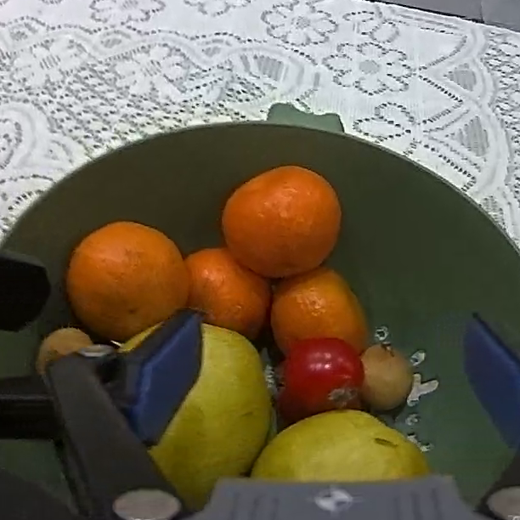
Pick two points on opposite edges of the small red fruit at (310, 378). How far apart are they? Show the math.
Physical size ≈ 3.1 cm
Endpoints: (278, 386), (363, 367)
Size in pixels = √((363 - 278)² + (386 - 367)²) = 87 px
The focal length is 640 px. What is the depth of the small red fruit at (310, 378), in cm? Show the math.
Distance from the camera = focal length · physical size / size in pixels = 640 · 3.1 / 87 = 22.8 cm
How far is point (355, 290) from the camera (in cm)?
28.5
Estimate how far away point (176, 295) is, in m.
0.229
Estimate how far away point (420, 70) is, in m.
0.461
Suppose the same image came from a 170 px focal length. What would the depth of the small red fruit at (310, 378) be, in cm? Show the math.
Distance from the camera = focal length · physical size / size in pixels = 170 · 3.1 / 87 = 6.1 cm
